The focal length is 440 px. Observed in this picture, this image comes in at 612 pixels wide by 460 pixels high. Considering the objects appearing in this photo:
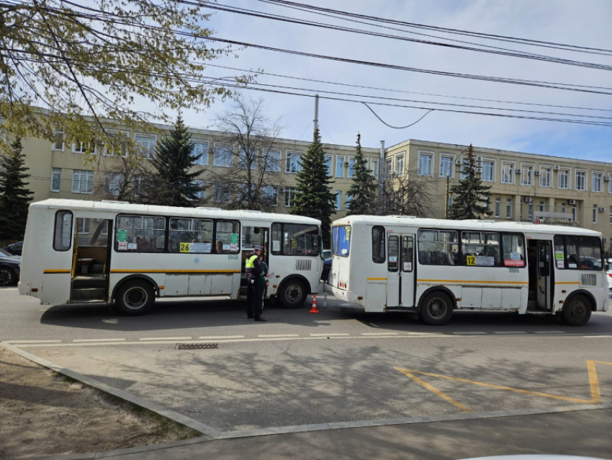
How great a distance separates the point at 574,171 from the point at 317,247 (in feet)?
163

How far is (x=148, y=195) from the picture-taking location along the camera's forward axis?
31.3 metres

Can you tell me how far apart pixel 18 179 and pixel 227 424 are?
35056 millimetres

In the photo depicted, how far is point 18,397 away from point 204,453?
2806mm

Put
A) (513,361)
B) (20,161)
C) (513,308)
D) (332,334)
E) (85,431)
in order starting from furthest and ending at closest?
(20,161) > (513,308) > (332,334) > (513,361) > (85,431)

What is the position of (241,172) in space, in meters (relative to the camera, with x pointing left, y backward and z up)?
(5.54, -37.44, 4.92)

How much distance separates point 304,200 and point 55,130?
1092 inches

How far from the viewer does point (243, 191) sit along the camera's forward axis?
33.8 meters

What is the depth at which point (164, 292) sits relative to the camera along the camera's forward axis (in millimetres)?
11719

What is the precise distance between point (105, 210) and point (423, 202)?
104ft

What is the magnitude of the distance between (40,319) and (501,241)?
1210 cm

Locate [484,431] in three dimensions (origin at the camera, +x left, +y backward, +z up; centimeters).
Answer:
(-202, -494, -228)

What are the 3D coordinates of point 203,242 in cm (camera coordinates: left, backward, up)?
(290, -1232, -36)

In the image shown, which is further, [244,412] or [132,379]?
[132,379]

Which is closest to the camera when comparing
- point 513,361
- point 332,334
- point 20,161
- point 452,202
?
point 513,361

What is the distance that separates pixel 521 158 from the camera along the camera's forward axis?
162 feet

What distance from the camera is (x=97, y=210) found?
11.2m

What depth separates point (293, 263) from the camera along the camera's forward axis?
13383mm

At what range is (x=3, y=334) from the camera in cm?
905

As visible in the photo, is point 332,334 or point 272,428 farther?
point 332,334

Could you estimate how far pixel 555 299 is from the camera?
477 inches

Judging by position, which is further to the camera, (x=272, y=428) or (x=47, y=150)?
(x=47, y=150)

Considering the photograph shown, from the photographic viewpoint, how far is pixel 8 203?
32.2 metres
